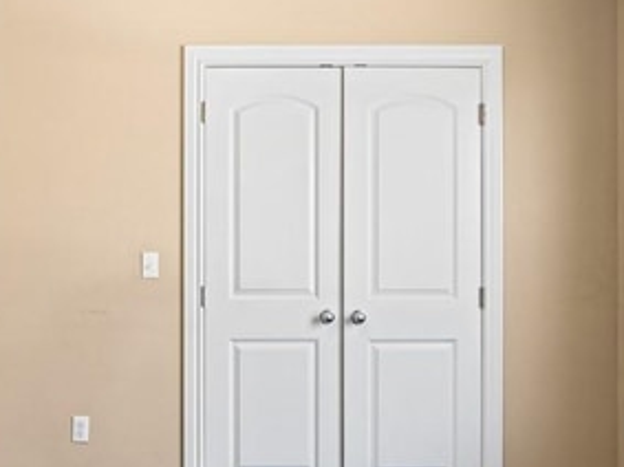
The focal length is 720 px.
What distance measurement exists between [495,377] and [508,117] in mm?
1173

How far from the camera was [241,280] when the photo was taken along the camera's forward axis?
3252 millimetres

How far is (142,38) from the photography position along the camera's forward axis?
3273 millimetres

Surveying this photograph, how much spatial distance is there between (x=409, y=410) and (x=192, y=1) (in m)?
2.10

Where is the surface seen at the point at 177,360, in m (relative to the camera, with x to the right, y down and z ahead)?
(-0.61, 0.58, 3.19)

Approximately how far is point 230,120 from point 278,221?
1.67 feet

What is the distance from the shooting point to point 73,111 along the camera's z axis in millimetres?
3215

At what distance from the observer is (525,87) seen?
344 centimetres

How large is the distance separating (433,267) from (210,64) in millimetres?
1359

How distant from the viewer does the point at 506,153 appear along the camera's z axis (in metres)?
3.41

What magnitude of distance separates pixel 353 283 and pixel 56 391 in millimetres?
1434

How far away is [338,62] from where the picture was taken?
3345 mm

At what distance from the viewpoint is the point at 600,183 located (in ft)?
11.3

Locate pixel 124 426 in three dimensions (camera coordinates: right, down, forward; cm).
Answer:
(-85, 87, 314)

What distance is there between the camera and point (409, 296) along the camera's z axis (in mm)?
3316

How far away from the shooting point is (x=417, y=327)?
3.31m

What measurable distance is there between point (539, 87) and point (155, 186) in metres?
1.79

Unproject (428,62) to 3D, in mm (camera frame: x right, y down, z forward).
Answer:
(508, -759, 3394)
